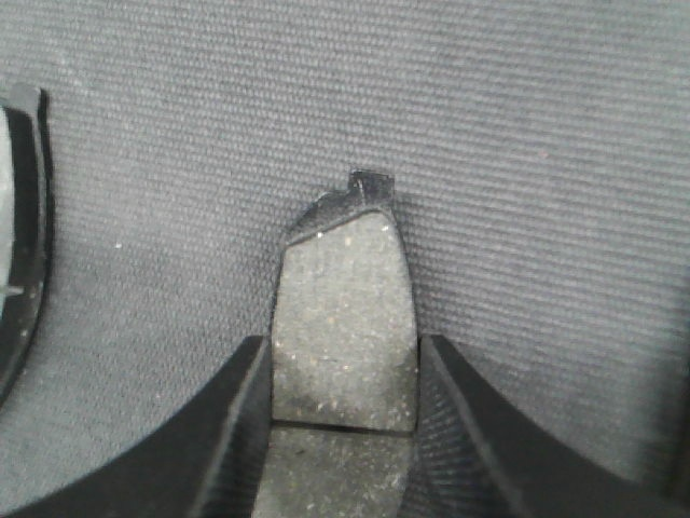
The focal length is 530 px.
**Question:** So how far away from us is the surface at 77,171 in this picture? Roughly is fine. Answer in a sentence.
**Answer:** It's roughly 155 mm from the lens.

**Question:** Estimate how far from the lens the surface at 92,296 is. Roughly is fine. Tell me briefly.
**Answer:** Depth: 156 mm.

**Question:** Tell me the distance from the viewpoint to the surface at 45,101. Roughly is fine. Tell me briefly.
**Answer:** Depth: 155 mm.

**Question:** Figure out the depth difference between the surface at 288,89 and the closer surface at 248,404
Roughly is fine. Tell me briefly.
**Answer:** About 50 mm.

